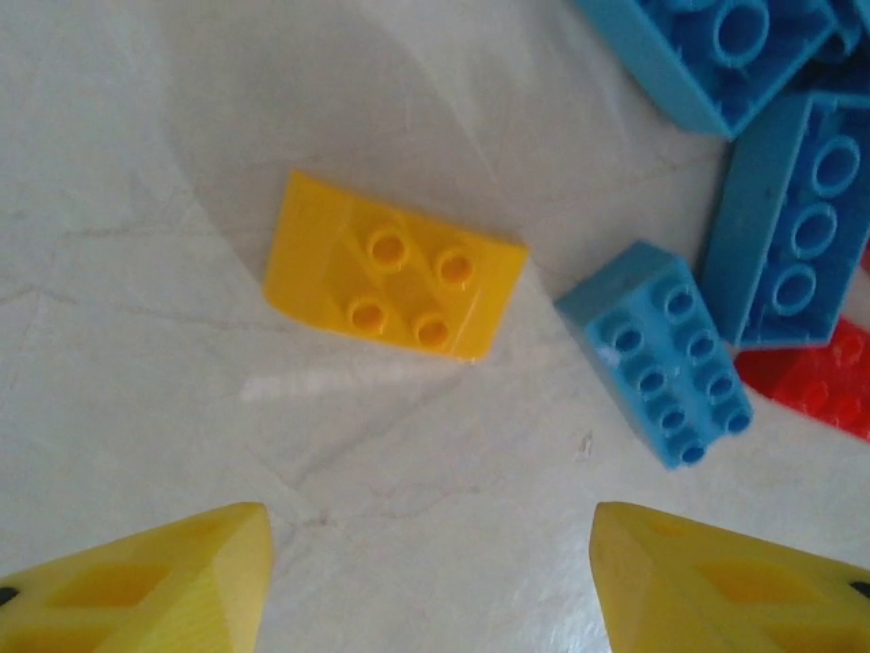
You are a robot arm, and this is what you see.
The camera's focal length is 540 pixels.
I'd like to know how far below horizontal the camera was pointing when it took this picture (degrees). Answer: 64 deg
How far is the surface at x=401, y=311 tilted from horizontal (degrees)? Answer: 5 deg
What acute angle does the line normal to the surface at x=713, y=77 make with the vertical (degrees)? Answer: 5 deg
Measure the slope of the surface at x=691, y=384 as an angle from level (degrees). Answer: 3 deg
